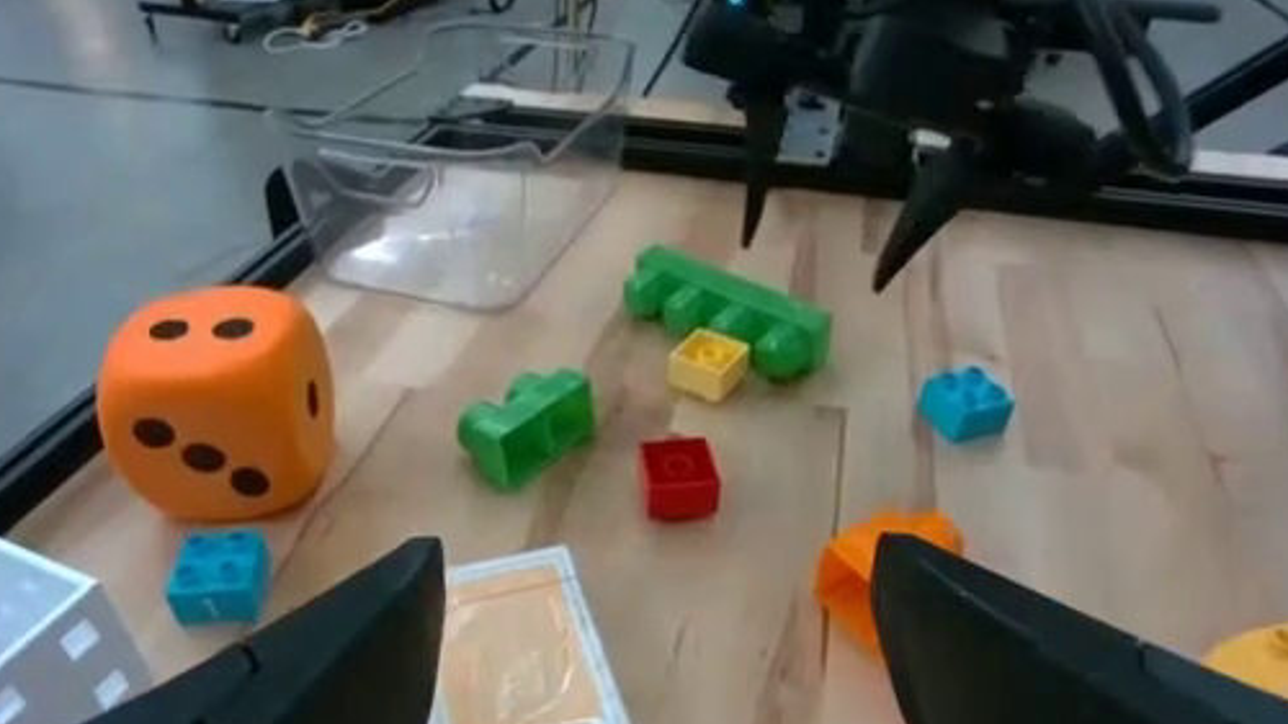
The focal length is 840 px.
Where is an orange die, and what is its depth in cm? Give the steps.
Position in the image: (212, 387)
Edges: (99, 404), (333, 404)
Span in the image = 333 - 99 = 234 px
Physical span ~ 9.7 cm
Distance from the camera = focal length * physical span / span in the image = 840 * 9.7 / 234 = 34.8 cm
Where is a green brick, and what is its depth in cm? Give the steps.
Position in the image: (681, 289)
Edges: (633, 275), (826, 356)
Span in the image = sqrt((826 - 633)**2 + (356 - 275)**2) = 209 px
Physical span ~ 12.4 cm
Distance from the camera = focal length * physical span / span in the image = 840 * 12.4 / 209 = 49.8 cm
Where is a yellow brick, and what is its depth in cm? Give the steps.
Position in the image: (712, 354)
Edges: (675, 351), (739, 377)
Span in the image = sqrt((739 - 675)**2 + (377 - 351)**2) = 69 px
Physical span ~ 3.7 cm
Distance from the camera = focal length * physical span / span in the image = 840 * 3.7 / 69 = 45.0 cm
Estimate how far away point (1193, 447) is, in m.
0.413
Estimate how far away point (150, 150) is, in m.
2.849
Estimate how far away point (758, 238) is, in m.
0.591
